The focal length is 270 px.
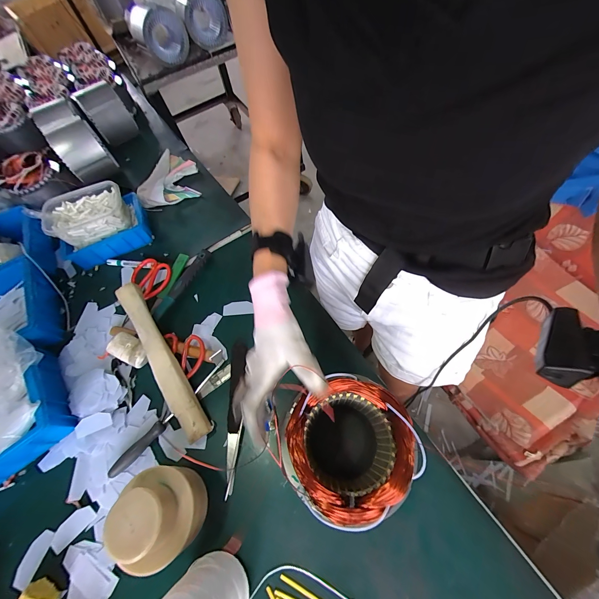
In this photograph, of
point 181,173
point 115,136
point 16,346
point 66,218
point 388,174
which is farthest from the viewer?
point 115,136

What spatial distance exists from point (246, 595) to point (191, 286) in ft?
1.685

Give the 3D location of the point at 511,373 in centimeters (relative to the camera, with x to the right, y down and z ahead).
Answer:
(49.3, 17.1, 63.3)

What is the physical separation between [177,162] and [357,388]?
880 millimetres

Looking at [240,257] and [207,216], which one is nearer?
[240,257]

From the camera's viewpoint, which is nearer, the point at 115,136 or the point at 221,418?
the point at 221,418

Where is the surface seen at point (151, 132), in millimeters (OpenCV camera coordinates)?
(-512, -578, 943)

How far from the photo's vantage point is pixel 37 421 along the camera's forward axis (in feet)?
1.418

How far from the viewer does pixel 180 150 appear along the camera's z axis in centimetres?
89.1

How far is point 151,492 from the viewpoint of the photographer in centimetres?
34.7

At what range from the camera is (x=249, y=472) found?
442mm

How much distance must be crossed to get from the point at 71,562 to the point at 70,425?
0.644ft

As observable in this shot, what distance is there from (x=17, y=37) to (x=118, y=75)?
1075 millimetres

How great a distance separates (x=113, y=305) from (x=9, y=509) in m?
0.366

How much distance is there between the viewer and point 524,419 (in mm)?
587

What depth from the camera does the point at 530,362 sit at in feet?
2.077

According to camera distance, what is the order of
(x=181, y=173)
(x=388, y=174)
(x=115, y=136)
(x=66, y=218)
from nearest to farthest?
(x=388, y=174)
(x=66, y=218)
(x=181, y=173)
(x=115, y=136)

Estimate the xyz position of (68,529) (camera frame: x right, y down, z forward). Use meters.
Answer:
(-0.358, 0.356, 0.426)

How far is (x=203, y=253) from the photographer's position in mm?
638

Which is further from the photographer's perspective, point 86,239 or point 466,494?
point 86,239

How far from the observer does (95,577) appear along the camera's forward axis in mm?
395

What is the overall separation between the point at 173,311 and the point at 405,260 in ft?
1.556

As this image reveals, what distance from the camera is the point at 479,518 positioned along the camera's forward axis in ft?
1.270
